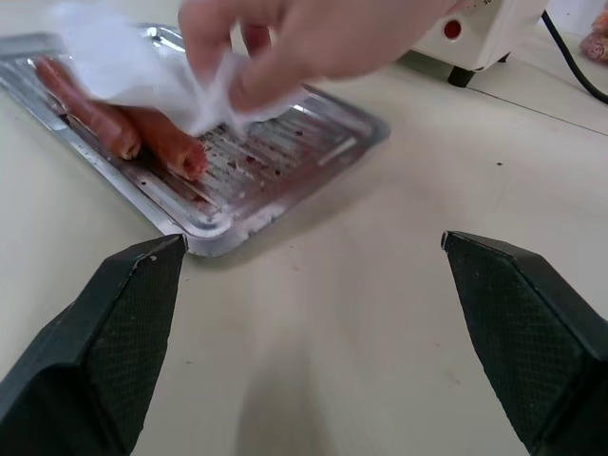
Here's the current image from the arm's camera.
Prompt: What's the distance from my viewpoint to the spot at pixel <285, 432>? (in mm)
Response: 101

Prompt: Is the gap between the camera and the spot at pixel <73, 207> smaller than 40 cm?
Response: Yes.

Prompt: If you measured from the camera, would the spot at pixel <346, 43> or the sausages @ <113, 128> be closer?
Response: spot at pixel <346, 43>

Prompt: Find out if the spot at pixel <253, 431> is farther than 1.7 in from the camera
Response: Yes.

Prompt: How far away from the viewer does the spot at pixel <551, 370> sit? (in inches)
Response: 2.4

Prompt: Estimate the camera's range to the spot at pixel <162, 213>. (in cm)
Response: 14.5

